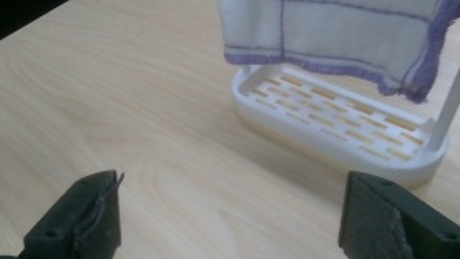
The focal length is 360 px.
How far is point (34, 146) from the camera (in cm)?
34.4
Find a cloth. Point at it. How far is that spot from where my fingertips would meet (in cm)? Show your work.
Where the fingertips would meet: pixel (225, 190), depth ≈ 11.2 cm
Cloth: pixel (357, 24), depth ≈ 18.6 cm
Forward = object depth − fingertip depth = 18.6 − 11.2 = 7.4 cm
Right of the fingertips ≈ 7.5 cm
Down from the fingertips ≈ -8.2 cm
Distance = √(forward² + right² + down²) = √(7.4² + 7.5² + (-8.2)²) = 13.4 cm
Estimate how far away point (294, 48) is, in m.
0.215
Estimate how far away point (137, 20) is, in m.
0.460
